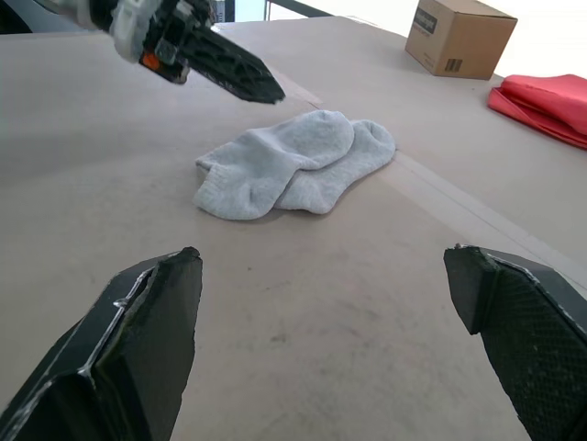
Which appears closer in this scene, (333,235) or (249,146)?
(333,235)

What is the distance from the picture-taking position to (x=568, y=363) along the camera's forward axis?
6.1 centimetres

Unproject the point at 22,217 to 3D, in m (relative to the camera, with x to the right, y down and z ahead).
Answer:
(-0.193, -0.001, 0.252)

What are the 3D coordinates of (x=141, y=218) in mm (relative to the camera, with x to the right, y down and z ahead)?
(-113, 0, 265)

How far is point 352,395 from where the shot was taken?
182mm

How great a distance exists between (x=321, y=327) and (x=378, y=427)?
0.059m

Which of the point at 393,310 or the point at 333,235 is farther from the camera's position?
the point at 333,235

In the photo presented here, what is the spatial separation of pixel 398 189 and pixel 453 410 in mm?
194

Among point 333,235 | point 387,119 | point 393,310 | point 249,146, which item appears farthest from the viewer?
point 387,119

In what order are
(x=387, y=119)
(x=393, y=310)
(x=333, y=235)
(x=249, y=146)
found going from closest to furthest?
(x=393, y=310) → (x=333, y=235) → (x=249, y=146) → (x=387, y=119)

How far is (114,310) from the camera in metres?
0.066

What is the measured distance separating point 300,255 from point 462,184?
195mm

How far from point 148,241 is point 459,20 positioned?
555 mm

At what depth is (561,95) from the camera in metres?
0.476

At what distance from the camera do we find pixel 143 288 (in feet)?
0.237

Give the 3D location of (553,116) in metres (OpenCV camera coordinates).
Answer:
(0.346, -0.137, 0.474)

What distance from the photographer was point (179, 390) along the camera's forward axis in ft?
0.255

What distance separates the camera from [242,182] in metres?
0.304

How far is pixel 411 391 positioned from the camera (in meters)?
0.186

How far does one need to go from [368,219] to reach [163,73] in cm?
19.7

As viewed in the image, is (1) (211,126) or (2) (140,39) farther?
(1) (211,126)

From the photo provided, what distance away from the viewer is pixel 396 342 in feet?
0.679

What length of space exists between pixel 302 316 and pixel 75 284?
138 millimetres
